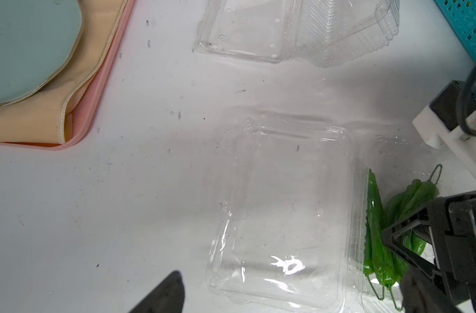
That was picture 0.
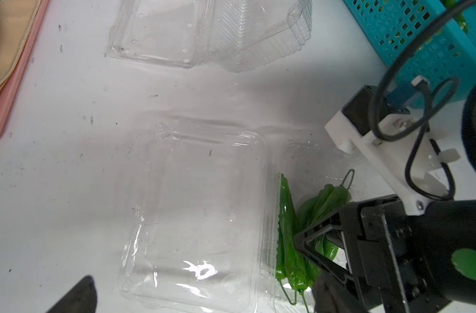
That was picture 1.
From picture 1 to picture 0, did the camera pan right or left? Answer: Left
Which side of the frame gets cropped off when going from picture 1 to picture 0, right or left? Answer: Right
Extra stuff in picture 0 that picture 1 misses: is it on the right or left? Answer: Left
